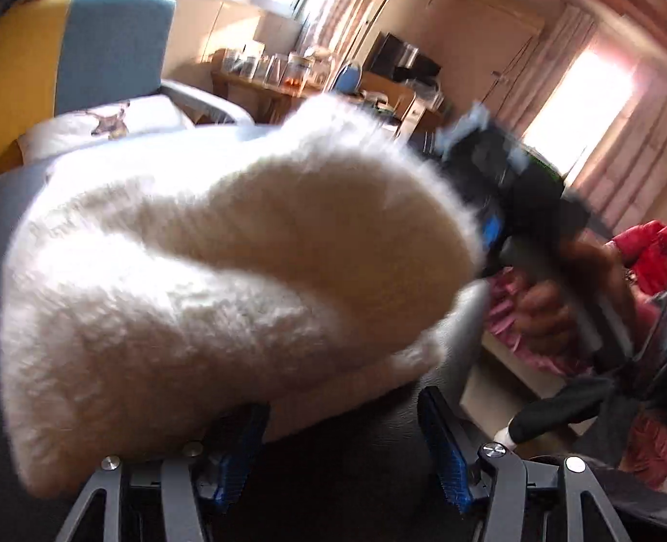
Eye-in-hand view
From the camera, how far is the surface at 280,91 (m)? Estimated at 0.980 m.
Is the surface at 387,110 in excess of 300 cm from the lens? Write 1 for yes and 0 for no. 0
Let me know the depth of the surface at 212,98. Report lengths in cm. Roughly 70.9 cm from the viewpoint.
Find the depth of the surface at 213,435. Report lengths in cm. Looks like 7.4 cm.
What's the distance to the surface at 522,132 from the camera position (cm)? Depth: 214.7 cm.
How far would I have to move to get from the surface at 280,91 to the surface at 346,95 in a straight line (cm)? Just about 86.4 cm.
